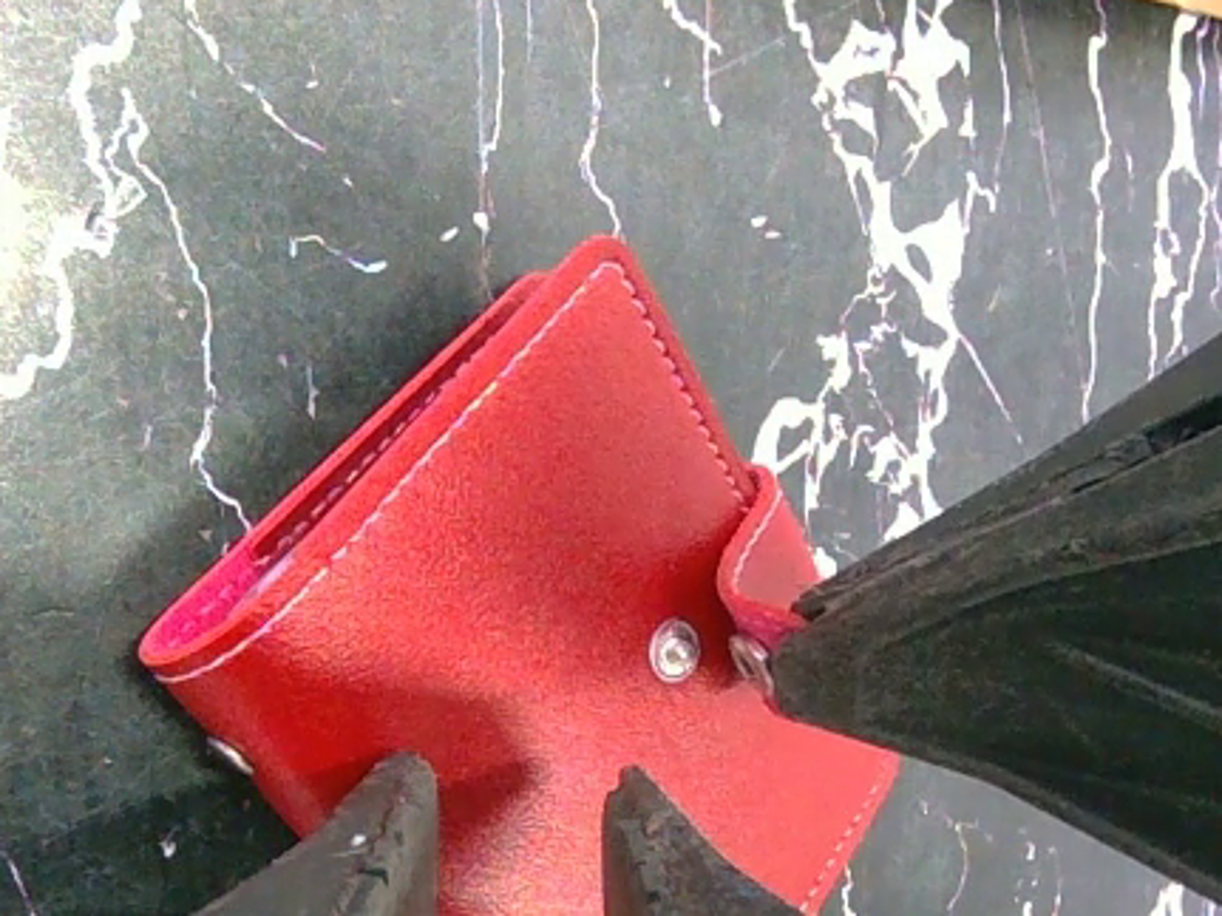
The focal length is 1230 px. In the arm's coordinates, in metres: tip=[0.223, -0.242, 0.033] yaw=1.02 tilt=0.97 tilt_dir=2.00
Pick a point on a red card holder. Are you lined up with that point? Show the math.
Red card holder: at (540, 517)
Where the gripper would land if lowered straight down: (476, 779)
Error right in the image ≈ 0.007 m
Error up in the image ≈ 0.032 m
Image right, in the arm's axes = (cos(yaw), sin(yaw)) = (cos(1.02), sin(1.02)) = (0.523, 0.852)
Image up, in the arm's axes = (-sin(yaw), cos(yaw)) = (-0.852, 0.523)
Move = error right * image right + error up * image up = 0.007 * (0.523, 0.852) + 0.032 * (-0.852, 0.523) = (-0.024, 0.023) m
Target = tip + move = (0.223, -0.242) + (-0.024, 0.023) = (0.199, -0.219) m
Length of the move = sqrt((-0.024)^2 + 0.023^2) = 0.033 m
Lined up (within 0.02 m)? 0.033 >= 0.02, so no
